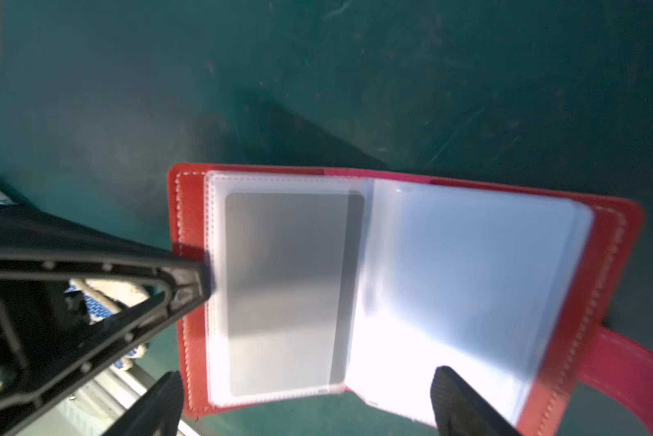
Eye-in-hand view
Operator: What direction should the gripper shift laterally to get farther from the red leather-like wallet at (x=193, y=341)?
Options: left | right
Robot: right
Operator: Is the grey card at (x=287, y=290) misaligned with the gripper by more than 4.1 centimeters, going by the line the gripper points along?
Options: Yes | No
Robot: No
